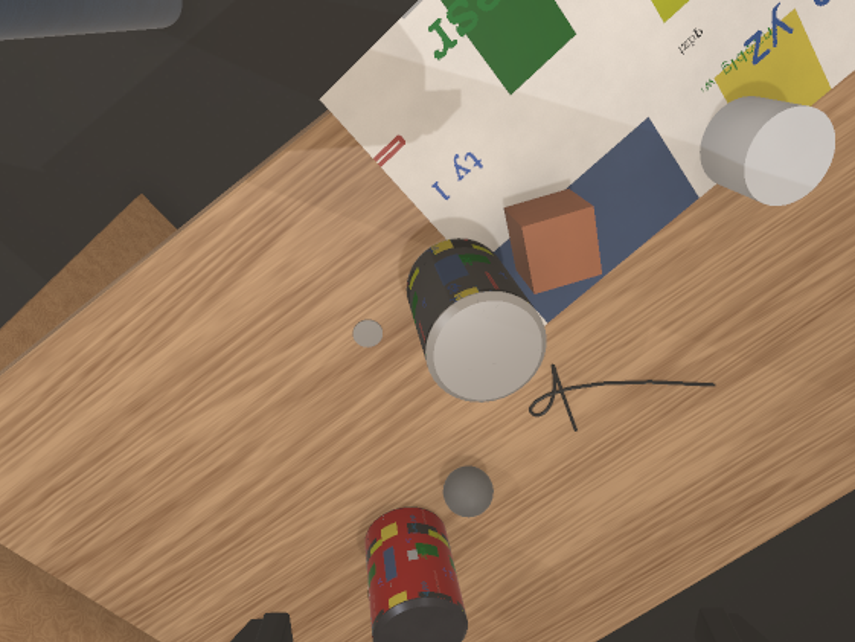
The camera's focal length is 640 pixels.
Image up/down needed from the gripper's centerline for the cylinder located at x=768, y=148 ... up
shift to point the fingers at the block located at x=553, y=240 ... 0.061 meters to the right, then 0.015 meters up
closer object to fingertips the can located at x=413, y=587 vs the can located at x=474, y=322 ... the can located at x=474, y=322
fingertip plane to the coin located at x=368, y=333 ... 0.342 meters
the ball located at x=468, y=491 from gripper fingertips ... 0.382 meters
the coin located at x=368, y=333 L-R distance from jaws ... 0.068 meters to the left
move to the surface at x=561, y=136 in tool frame ... 0.070 meters to the right, then 0.075 meters up, then 0.355 meters forward
the cylinder located at x=768, y=148 left-right offset relative to the gripper ... 0.195 meters to the right
